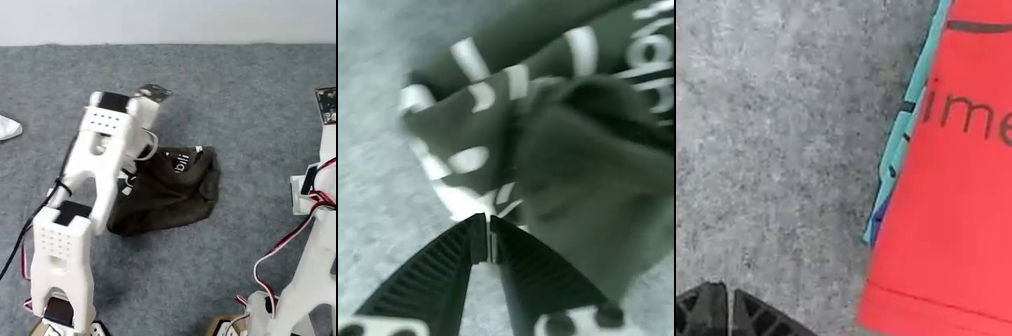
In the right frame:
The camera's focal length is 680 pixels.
[request] How far away from the viewer does point [741, 83] sit? Reply in plain English.
[reply] It's about 27.7 cm away.
[request] Tell me which of point [881, 22] and point [919, 154] is more distant from the lens. Reply in plain English.
[reply] I'd go with point [881, 22].
[request] the depth at point [806, 264]? Reply in plain English.
[reply] It's roughly 28.4 cm from the lens.
[request] In this picture, how far from the camera is point [699, 149]? Reply in plain English.
[reply] Roughly 27.3 cm from the viewpoint.
[request] Measure the straight-line distance from point [919, 154] to point [881, 22]. Reply in plain English.
[reply] It comes to 7.2 cm.
[request] In this photo, does point [854, 38] lie less than 60 cm from the point the shot was taken from?
[reply] Yes
